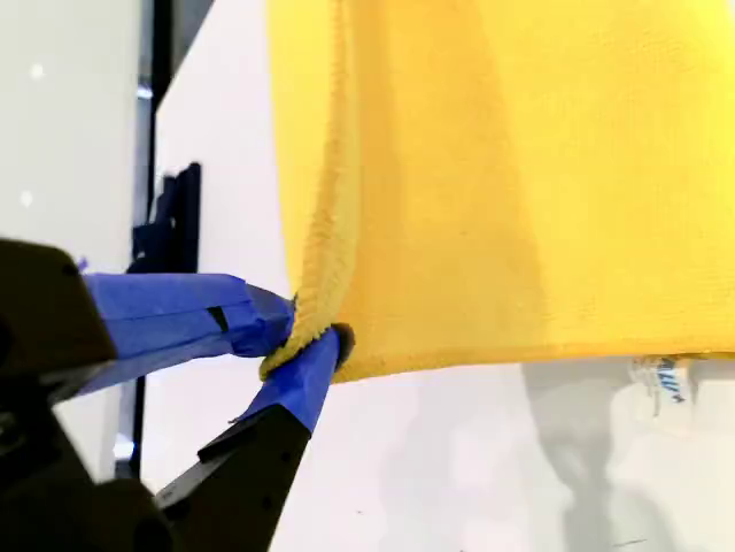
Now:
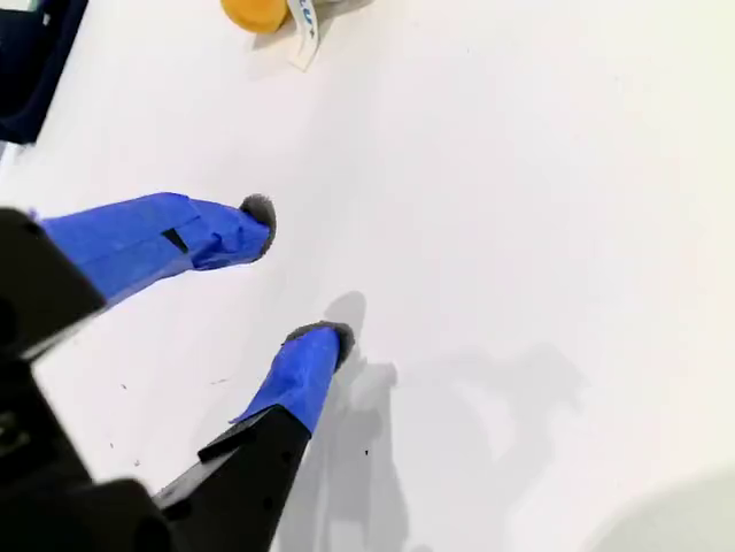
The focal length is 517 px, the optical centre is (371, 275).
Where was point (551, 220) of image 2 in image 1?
out of view
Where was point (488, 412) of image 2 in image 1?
out of view
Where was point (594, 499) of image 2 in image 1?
out of view
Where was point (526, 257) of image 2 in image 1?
out of view
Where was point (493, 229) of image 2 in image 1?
out of view
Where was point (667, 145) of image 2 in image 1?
out of view
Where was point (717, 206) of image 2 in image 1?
out of view
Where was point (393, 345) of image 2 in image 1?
out of view
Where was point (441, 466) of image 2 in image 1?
out of view
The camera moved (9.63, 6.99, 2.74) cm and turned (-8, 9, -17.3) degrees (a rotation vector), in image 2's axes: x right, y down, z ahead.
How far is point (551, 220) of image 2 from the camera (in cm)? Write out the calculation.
Match in image 1: out of view, so can't triangulate
Depth ≈ 13.6 cm
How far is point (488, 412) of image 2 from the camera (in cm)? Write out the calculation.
Match in image 1: out of view, so can't triangulate
Depth ≈ 13.2 cm
